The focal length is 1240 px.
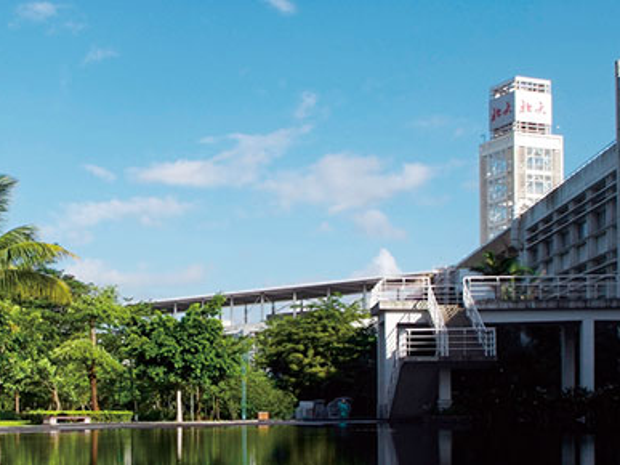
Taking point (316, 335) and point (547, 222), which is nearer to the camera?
point (316, 335)

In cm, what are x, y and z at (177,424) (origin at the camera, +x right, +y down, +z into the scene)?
(-436, 630, 4052)

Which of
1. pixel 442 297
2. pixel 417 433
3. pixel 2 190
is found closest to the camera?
pixel 417 433

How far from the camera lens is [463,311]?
38824mm

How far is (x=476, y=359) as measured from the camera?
35.6m

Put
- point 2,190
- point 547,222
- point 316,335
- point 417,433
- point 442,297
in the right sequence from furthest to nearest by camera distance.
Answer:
point 547,222
point 316,335
point 442,297
point 2,190
point 417,433

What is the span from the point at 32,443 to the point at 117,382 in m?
25.7

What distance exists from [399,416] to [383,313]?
325 cm

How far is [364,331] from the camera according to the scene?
2178 inches

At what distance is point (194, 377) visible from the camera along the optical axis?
45153 mm

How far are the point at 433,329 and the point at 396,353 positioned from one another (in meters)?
2.21

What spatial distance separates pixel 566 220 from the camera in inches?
2564

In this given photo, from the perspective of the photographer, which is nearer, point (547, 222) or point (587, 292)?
point (587, 292)

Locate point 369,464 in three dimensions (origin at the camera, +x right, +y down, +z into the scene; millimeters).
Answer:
(813, 3210, 17360)

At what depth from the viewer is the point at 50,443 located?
25396 millimetres

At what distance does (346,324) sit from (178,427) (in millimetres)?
16888

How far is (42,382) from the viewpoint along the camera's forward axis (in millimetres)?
49988

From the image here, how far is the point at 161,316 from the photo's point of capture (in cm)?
4620

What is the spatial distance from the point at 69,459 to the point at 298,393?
3488 cm

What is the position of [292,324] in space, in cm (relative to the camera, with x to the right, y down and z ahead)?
(-78, 402, 5426)

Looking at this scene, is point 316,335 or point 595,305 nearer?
point 595,305

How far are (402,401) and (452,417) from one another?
302 cm

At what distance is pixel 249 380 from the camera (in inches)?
2331
